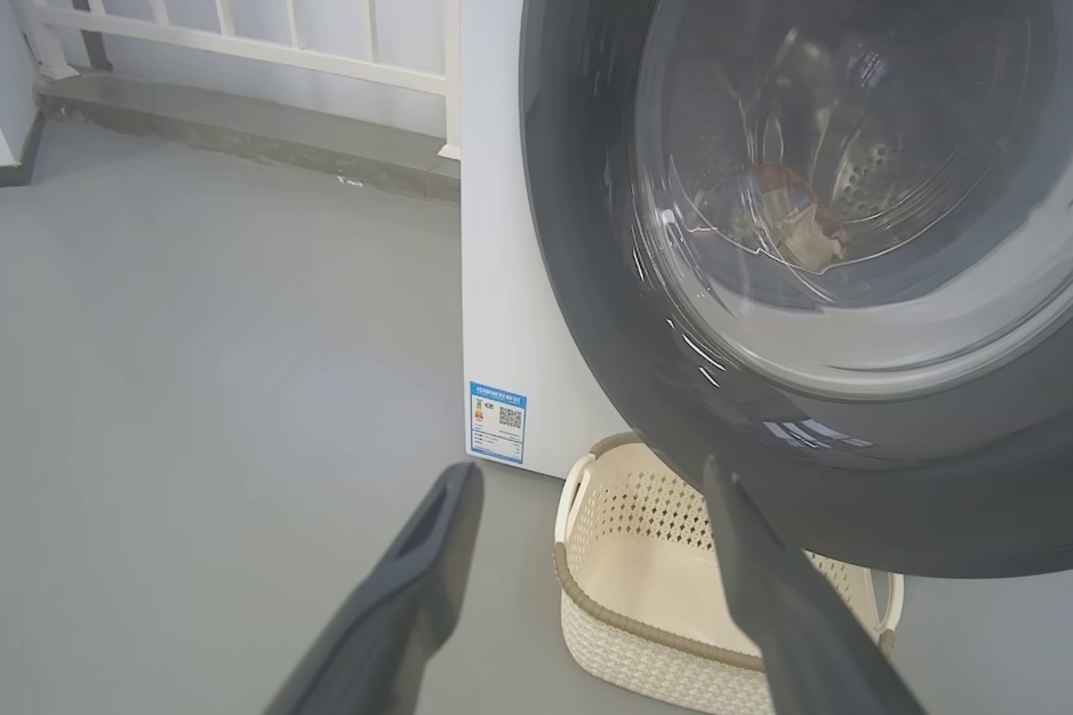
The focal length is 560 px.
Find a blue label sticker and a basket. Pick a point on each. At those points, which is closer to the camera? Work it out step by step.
Blue label sticker: at (495, 404), depth ≈ 60.1 cm
Basket: at (651, 636), depth ≈ 39.2 cm
Compare the depths: 39.2 < 60.1
Closer to the camera: basket
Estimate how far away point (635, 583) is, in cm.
57.8
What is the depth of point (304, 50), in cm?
125.7
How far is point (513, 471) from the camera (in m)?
0.670
